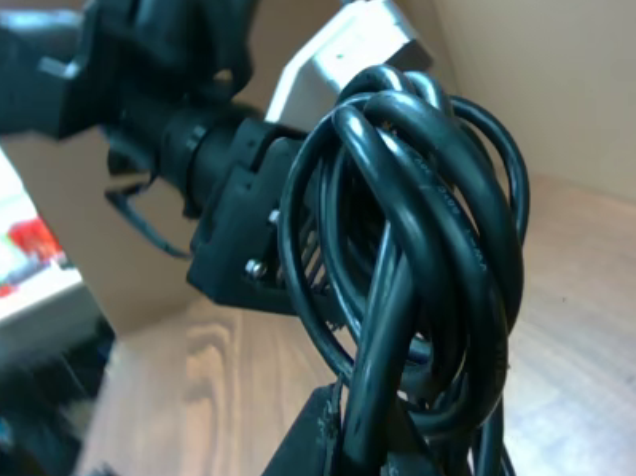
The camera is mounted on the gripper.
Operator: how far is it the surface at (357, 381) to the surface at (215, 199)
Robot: About 144 millimetres
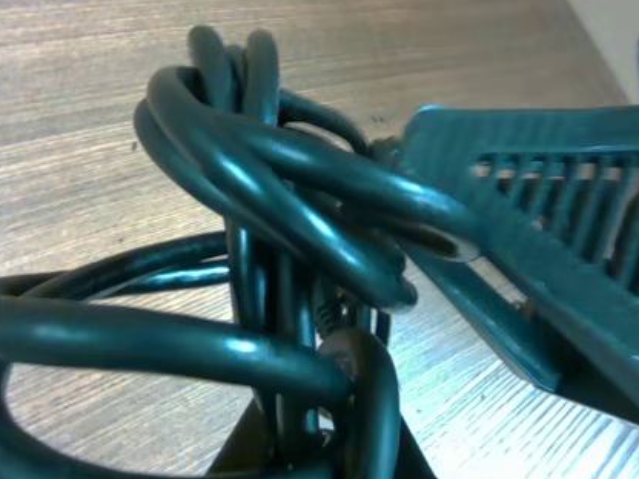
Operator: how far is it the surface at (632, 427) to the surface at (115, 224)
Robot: About 472 millimetres
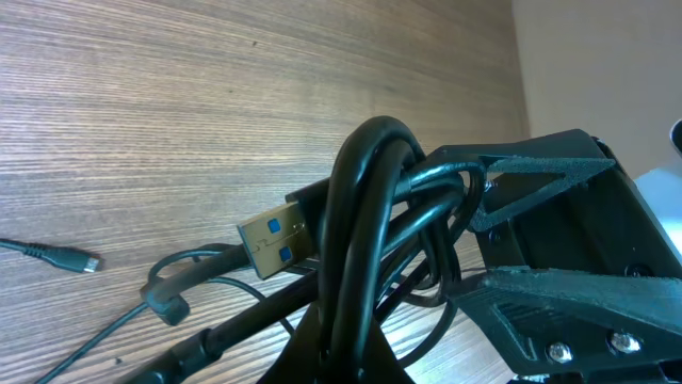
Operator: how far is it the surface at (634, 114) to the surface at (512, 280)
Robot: About 725 millimetres
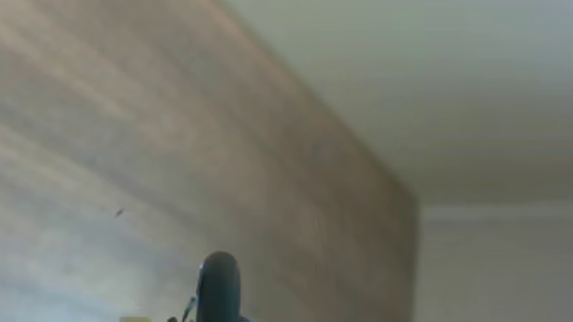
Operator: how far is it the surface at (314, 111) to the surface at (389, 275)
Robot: About 301 millimetres
